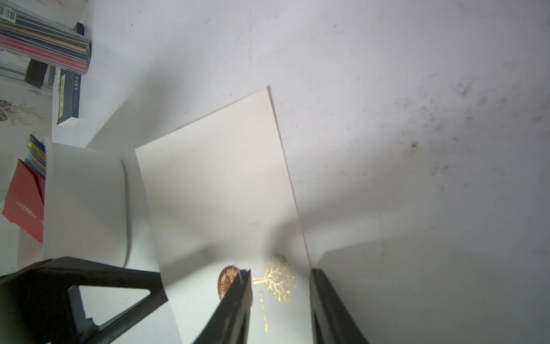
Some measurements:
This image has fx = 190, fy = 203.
<question>How far ahead of the fingertips is the storage box near (86, 202), measured along the gripper's pointing direction (inches)?</question>
<answer>3.6 inches</answer>
<question>how far is the storage box near (86, 202) off the gripper centerline, left or right (inches)?</question>
<answer>left by 7.4 inches</answer>
